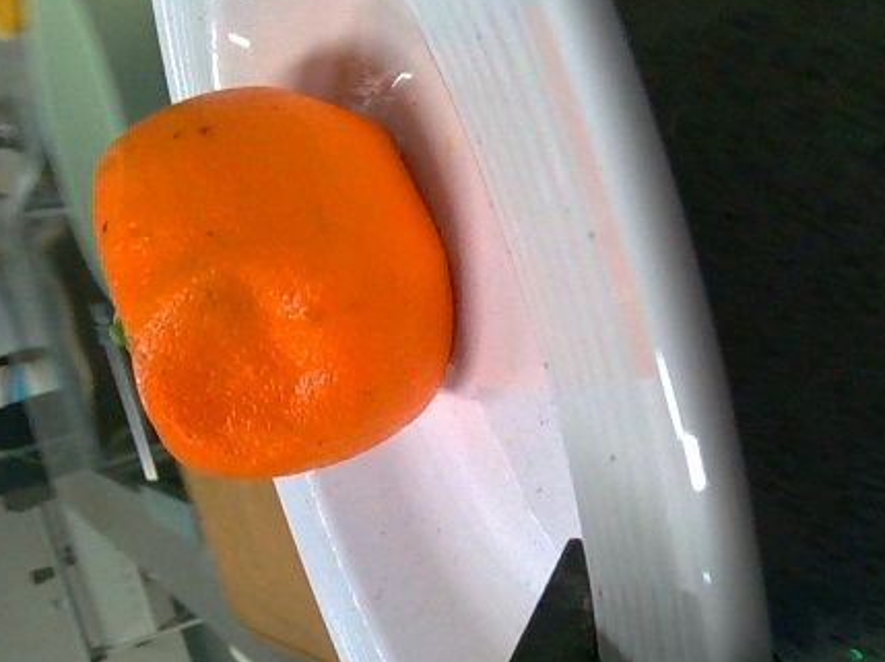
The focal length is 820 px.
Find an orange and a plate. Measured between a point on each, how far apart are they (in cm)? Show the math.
Orange: at (273, 254), depth ≈ 12.4 cm
Plate: at (438, 3), depth ≈ 6.8 cm
Gap in the image plane ≈ 3.4 cm
Depth gap = 12.4 − 6.8 = 5.6 cm
Straight-line distance = √(gap in the image plane² + depth gap²) = √(3.4² + 5.6²) = 6.6 cm
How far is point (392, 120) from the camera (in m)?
0.149
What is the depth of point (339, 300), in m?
0.128
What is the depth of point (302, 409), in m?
0.130
